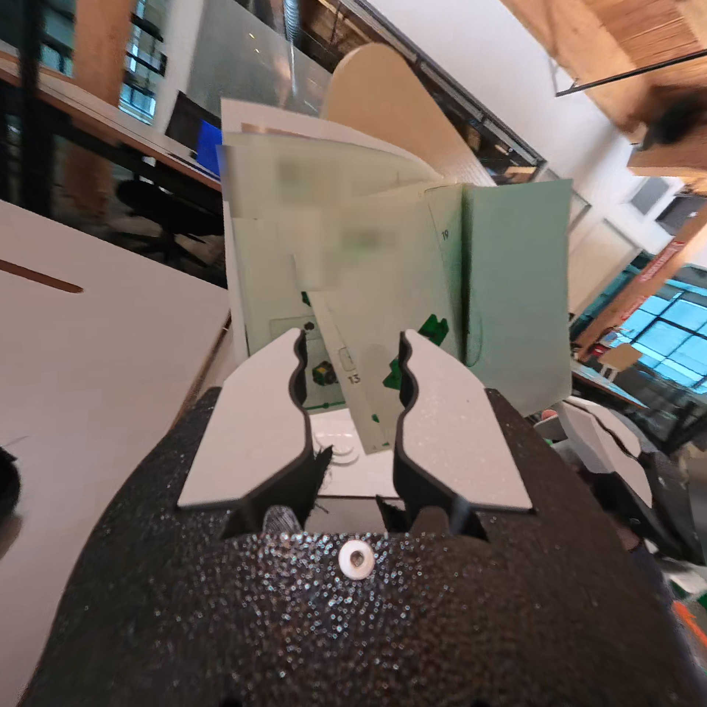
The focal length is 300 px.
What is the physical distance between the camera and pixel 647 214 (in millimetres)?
4051

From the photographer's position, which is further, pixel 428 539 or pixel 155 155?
pixel 155 155

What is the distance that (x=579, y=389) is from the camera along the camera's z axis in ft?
8.430

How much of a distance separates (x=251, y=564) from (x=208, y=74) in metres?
4.020

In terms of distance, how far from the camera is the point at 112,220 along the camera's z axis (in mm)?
2230

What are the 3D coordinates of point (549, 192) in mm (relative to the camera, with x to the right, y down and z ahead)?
(130, -107, 197)

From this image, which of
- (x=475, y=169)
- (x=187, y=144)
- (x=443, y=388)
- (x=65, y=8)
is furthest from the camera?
(x=65, y=8)

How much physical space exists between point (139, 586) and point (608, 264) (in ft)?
19.740

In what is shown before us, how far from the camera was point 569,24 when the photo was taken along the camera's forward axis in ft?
9.354

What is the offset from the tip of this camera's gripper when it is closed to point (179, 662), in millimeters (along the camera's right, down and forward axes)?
(-24, 50, -105)

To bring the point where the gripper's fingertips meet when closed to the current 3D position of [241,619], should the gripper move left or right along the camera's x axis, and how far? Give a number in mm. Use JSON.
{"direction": "left", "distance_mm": 17}

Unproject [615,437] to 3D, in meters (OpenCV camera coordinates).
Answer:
(0.205, 0.065, 0.231)

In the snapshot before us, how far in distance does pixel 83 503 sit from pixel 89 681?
8.48 inches

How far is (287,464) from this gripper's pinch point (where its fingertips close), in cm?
8.4

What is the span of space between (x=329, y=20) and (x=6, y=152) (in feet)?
10.318

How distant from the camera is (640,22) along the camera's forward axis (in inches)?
105.24

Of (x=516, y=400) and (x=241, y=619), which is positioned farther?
(x=516, y=400)

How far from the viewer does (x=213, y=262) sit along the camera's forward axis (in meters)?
2.539

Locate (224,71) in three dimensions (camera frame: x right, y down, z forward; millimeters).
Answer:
(-1206, -2637, 2779)

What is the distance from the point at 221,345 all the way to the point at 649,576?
0.549 m

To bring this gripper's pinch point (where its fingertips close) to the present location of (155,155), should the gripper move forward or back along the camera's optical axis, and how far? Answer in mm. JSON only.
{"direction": "forward", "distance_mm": 1121}

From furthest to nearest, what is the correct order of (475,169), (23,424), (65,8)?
1. (65,8)
2. (475,169)
3. (23,424)

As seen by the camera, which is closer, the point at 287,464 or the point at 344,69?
the point at 287,464

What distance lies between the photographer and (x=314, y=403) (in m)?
0.227

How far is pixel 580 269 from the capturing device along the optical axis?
444.4 cm

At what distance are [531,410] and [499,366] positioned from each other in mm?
42

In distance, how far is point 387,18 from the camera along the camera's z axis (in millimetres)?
2726
